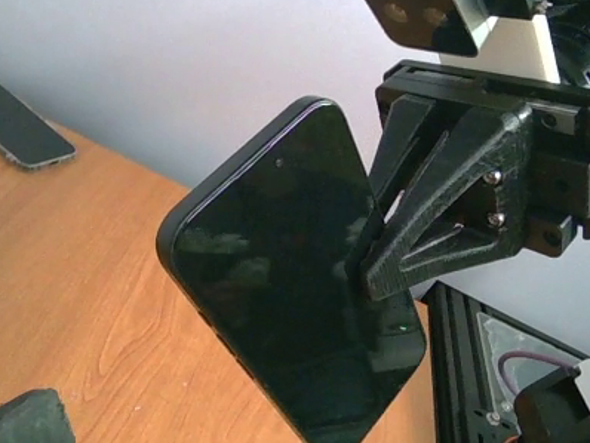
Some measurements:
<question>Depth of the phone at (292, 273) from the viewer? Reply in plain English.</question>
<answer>Approximately 18.4 centimetres.</answer>
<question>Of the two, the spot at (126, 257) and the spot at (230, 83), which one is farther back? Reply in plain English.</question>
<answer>The spot at (230, 83) sits farther back.</answer>
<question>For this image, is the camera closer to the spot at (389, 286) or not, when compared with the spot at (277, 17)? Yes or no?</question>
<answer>yes</answer>
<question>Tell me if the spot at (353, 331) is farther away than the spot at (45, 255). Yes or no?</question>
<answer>no</answer>
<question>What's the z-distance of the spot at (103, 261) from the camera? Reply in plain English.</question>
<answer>56.0 centimetres.</answer>
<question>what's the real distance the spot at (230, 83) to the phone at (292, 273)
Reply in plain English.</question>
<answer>Just about 55.0 centimetres.</answer>
